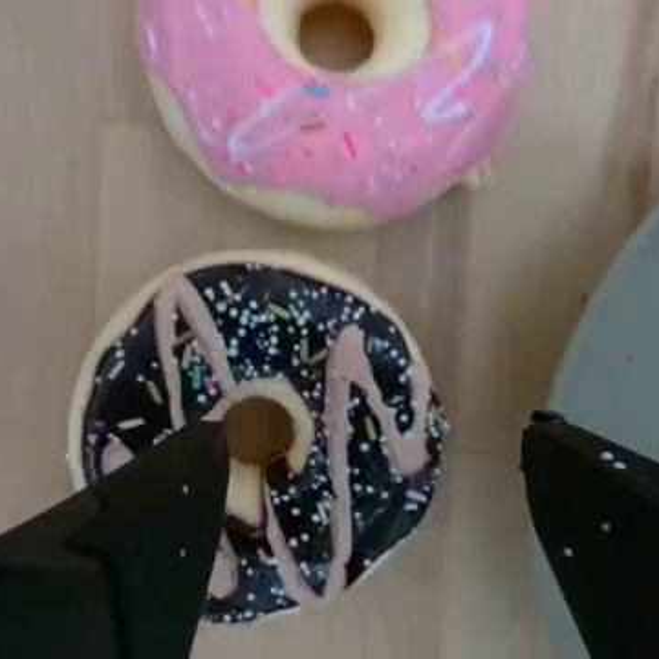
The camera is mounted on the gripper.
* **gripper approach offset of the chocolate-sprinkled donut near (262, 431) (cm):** 1.7
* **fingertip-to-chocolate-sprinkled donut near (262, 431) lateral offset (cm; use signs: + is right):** -2.3
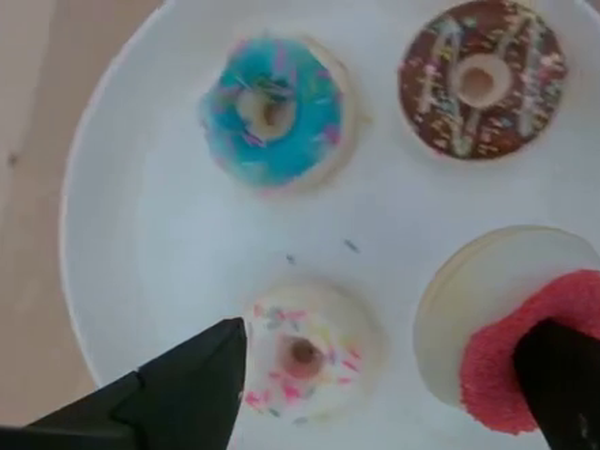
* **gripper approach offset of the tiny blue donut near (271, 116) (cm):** 5.2
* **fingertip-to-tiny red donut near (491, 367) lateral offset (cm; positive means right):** 2.6
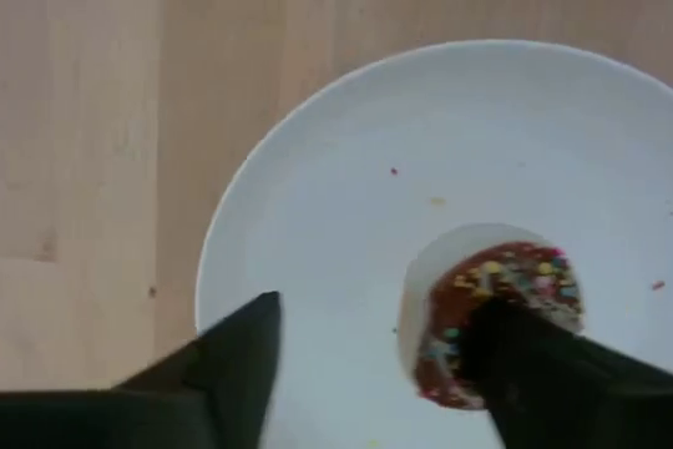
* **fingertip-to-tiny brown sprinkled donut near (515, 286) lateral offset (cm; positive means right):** 3.6
